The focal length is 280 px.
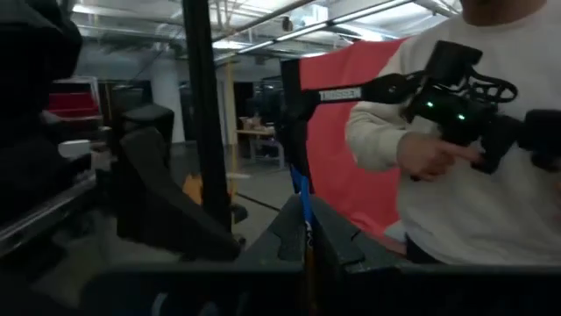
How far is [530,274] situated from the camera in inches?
1.38

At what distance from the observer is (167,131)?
7.07 inches

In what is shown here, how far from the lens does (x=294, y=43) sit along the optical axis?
4992 millimetres

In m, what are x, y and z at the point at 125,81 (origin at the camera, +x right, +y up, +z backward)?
(-2.388, 1.211, -4.296)

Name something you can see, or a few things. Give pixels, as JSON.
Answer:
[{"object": "white sleeve", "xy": [375, 136]}]

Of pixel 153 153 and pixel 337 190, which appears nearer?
pixel 153 153

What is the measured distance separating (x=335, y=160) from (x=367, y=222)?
72.0 centimetres

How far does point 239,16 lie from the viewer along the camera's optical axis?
446.0 centimetres

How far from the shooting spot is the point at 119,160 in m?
0.154

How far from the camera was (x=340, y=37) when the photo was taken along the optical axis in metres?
4.909

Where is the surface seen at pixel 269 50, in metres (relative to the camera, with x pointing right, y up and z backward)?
(-0.227, 1.933, -4.976)

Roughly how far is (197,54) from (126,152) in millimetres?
349

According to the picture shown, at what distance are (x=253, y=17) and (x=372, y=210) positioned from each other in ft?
11.367

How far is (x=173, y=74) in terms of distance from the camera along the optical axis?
4572mm

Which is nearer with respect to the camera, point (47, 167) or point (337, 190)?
point (47, 167)

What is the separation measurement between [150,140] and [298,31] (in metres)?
5.111

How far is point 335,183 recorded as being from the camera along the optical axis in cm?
306.7

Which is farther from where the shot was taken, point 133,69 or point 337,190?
point 133,69
